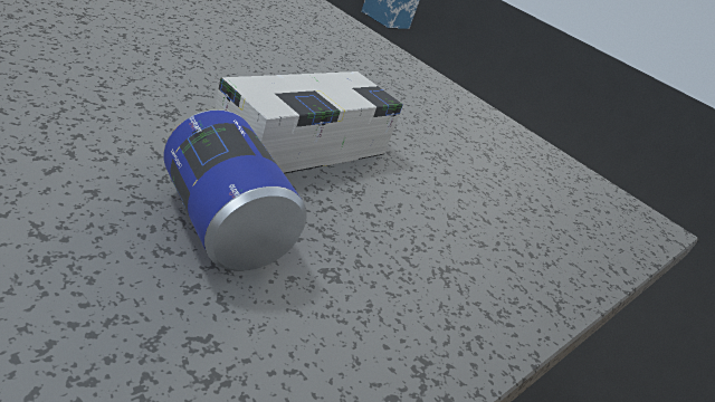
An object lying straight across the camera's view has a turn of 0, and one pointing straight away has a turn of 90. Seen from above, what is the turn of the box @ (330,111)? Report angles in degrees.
42°
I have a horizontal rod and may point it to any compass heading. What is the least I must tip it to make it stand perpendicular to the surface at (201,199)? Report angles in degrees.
20°
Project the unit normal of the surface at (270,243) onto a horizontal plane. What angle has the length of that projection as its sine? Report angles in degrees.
90°
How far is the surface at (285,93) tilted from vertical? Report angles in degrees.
90°
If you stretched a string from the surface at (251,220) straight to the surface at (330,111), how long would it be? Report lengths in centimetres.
18.0 centimeters
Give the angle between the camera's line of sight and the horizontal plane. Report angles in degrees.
32°
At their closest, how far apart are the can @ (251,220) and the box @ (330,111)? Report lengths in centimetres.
1.1 centimeters
